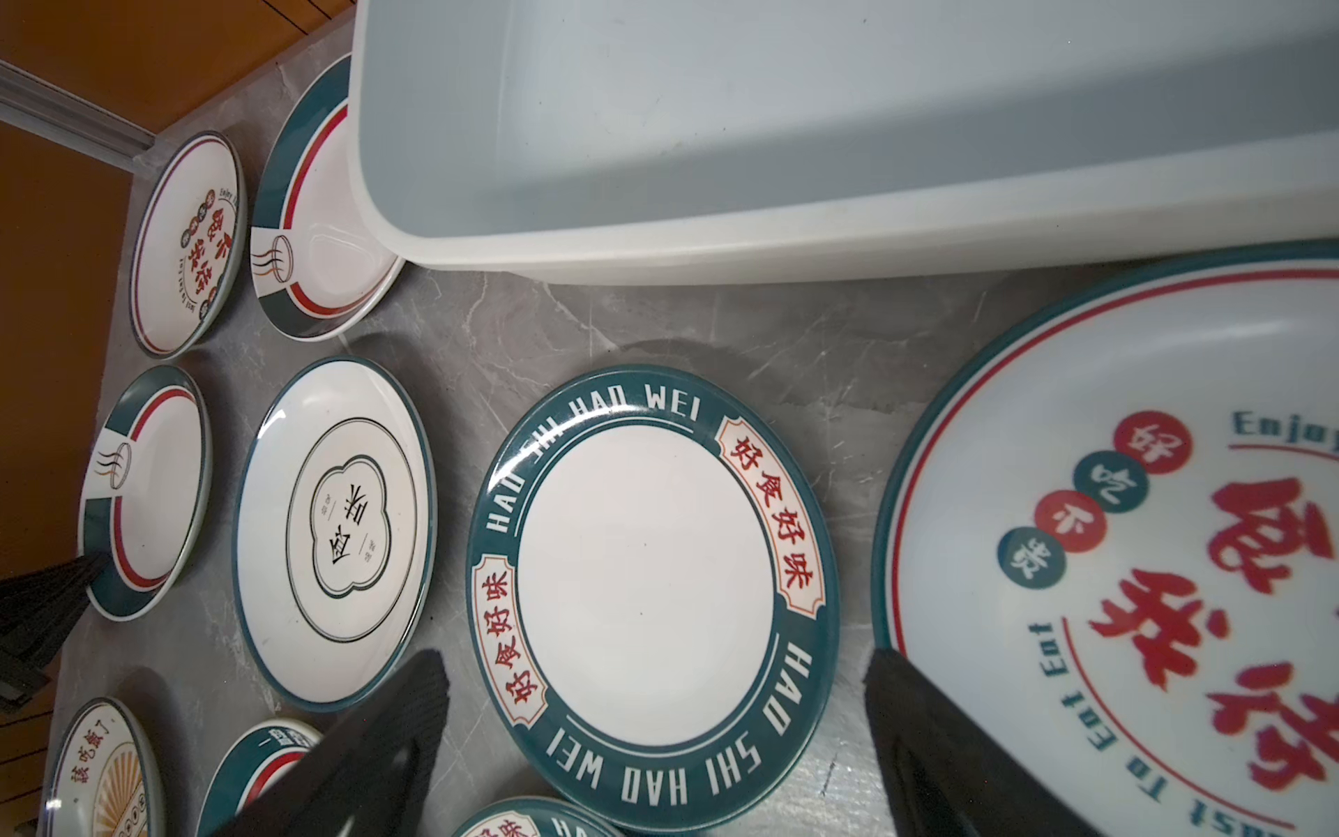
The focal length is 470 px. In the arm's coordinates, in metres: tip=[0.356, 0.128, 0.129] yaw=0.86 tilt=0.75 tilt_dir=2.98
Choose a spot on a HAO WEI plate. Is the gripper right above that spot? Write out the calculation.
HAO WEI plate: at (653, 573)
Where the gripper would land: (767, 578)
Gap right in the picture ~ -0.053 m
Gap up in the picture ~ -0.002 m
Picture right, in the arm's axes = (cos(yaw), sin(yaw)) = (cos(0.86), sin(0.86)) = (0.652, 0.758)
Picture up, in the arm's axes = (-sin(yaw), cos(yaw)) = (-0.758, 0.652)
Move = gap right * picture right + gap up * picture up = -0.053 * (0.652, 0.758) + (-0.002) * (-0.758, 0.652) = (-0.033, -0.041) m
Goal = tip + move = (0.356, 0.128) + (-0.033, -0.041) = (0.323, 0.087) m
Length of the move = sqrt((-0.033)**2 + (-0.041)**2) = 0.053 m
Lined up (within 0.02 m)? 0.053 >= 0.02, so no
